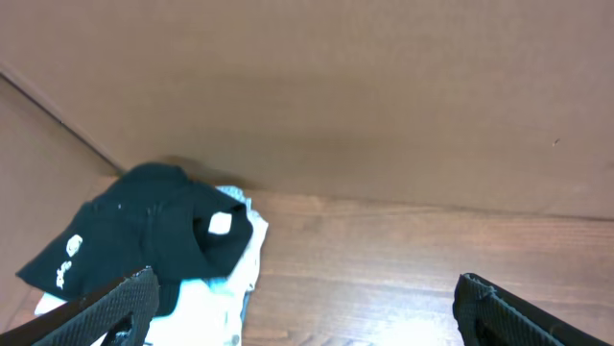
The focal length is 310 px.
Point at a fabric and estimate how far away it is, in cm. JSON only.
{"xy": [139, 227], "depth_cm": 39.4}
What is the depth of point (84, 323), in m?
0.066
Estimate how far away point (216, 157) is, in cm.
54.6
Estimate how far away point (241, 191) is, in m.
0.600
